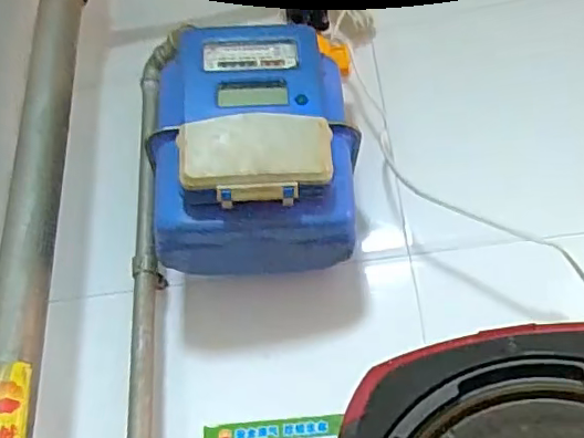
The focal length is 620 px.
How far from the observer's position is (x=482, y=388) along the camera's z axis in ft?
1.361

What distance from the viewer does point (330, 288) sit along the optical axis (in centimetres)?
65.1

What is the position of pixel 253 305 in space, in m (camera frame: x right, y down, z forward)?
(-0.040, 0.092, 0.654)

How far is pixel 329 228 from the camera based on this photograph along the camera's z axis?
0.535 metres

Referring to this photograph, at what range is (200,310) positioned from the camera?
2.138 feet

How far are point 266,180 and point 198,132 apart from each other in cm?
6.7

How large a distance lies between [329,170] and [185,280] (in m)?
0.246

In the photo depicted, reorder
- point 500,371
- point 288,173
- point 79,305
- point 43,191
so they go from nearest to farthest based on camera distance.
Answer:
point 500,371, point 288,173, point 43,191, point 79,305

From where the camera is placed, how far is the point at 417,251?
0.644 m

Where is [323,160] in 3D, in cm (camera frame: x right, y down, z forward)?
(2.6, -4.7, 50.1)

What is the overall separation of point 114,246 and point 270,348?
0.813 feet

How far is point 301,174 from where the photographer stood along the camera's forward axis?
49.7cm

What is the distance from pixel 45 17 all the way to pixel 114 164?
18.9cm

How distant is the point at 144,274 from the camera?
0.612 m

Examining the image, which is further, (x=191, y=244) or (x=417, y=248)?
(x=417, y=248)

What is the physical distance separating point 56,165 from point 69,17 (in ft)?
0.598

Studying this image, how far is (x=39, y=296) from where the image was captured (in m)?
0.564

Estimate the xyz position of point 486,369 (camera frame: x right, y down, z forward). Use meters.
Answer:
(0.130, 0.101, 0.416)

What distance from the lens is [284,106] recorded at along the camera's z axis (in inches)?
20.48

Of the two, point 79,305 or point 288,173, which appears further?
point 79,305

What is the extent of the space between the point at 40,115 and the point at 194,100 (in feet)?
0.702

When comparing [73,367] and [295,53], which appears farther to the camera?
[73,367]

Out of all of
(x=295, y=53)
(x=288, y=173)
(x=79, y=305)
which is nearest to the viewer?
(x=288, y=173)
